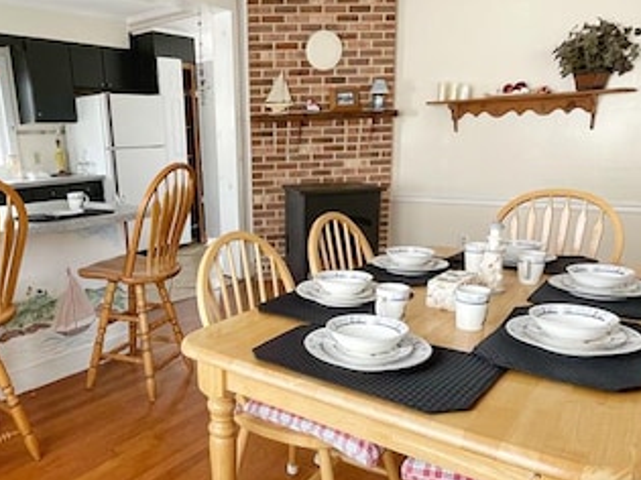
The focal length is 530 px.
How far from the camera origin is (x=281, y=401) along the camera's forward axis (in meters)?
1.05

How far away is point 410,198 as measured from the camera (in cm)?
443

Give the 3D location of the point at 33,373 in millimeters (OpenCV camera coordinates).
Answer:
(-1425, 660, 2363)

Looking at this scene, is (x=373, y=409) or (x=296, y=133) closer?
(x=373, y=409)

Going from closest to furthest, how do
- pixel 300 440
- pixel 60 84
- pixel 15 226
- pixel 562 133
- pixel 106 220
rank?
pixel 300 440 → pixel 15 226 → pixel 106 220 → pixel 562 133 → pixel 60 84

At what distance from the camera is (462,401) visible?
3.00 feet

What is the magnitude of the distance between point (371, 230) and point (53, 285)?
2.37 metres

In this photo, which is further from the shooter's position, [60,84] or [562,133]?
[60,84]

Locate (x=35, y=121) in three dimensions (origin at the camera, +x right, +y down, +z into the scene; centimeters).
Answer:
(-268, -110, 467)

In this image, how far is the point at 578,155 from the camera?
3.88 metres

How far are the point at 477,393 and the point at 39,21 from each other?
523cm

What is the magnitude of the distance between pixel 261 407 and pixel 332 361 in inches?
16.4

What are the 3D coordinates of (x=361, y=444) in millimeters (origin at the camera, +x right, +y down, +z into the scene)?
(86, 483, 1223)

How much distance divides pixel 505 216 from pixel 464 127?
1763 millimetres

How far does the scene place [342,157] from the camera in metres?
4.31

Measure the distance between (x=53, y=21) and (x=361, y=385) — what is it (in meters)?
5.18

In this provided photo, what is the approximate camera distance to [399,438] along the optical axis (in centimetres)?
94

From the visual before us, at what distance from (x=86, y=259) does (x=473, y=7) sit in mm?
3175

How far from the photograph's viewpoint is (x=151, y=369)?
2.31 meters

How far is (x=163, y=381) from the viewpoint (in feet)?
8.24

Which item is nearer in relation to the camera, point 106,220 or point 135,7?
point 106,220

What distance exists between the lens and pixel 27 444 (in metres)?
1.77

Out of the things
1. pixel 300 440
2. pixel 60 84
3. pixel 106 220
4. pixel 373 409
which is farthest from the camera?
pixel 60 84
